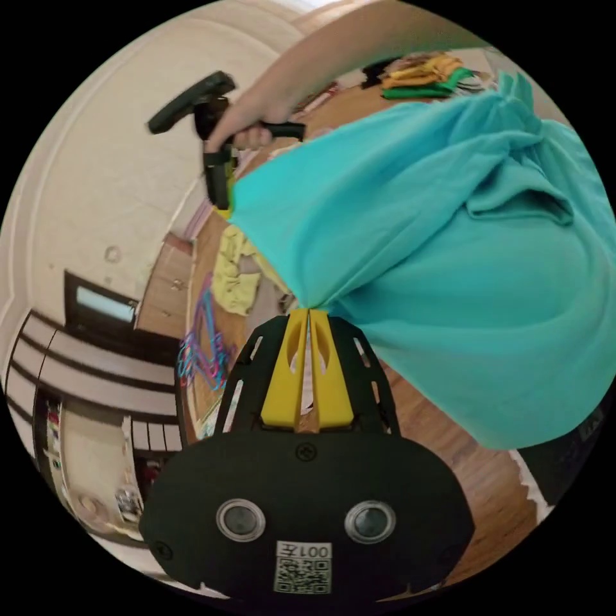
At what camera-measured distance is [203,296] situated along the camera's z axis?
79.9 centimetres

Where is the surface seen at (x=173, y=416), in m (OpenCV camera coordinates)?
(-2.439, 1.836, 2.318)

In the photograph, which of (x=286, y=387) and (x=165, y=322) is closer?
(x=286, y=387)

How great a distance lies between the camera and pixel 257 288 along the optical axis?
0.508 m

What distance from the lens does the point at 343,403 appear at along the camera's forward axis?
0.067 meters

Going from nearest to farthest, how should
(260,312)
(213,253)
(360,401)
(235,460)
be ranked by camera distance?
(235,460) → (360,401) → (260,312) → (213,253)

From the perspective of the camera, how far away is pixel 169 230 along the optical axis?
5.820 ft

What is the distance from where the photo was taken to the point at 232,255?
0.699 metres

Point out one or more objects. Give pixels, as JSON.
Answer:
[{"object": "blue shirt", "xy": [449, 256]}]

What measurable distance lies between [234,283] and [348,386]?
58.2 cm

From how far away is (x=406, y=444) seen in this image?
0.150ft

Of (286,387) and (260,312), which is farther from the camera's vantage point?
(260,312)

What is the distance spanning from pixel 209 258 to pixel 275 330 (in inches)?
49.45

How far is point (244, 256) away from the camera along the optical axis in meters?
0.645

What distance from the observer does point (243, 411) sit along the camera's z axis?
62mm

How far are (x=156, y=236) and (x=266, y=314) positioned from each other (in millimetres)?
2520

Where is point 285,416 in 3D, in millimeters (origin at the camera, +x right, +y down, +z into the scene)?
(-10, 40, 62)

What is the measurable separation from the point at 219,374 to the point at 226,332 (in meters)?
0.158
